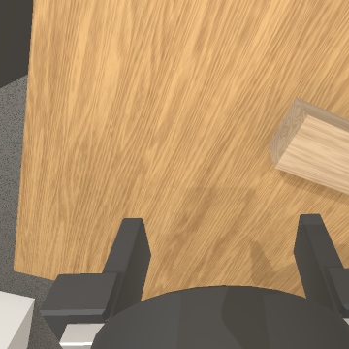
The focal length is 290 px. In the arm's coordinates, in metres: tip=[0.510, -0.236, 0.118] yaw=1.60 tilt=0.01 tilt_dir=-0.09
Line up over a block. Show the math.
Block: pixel (328, 148)
Spot straight below the gripper: (218, 102)
Gap right in the picture ~ 0.089 m
Gap up in the picture ~ -0.027 m
Picture right, in the arm's axes = (cos(yaw), sin(yaw)) = (cos(1.60), sin(1.60)) = (-0.029, 1.000)
Picture up, in the arm's axes = (-sin(yaw), cos(yaw)) = (-1.000, -0.029)
Move = gap right * picture right + gap up * picture up = 0.089 * (-0.029, 1.000) + (-0.027) * (-1.000, -0.029) = (0.024, 0.090) m
New position = tip + move = (0.510, -0.236) + (0.024, 0.090) = (0.534, -0.146) m
Distance to move = sqrt(0.024**2 + 0.090**2) = 0.093 m
Lined up before moving (within 0.02 m)? 0.093 >= 0.02, so no
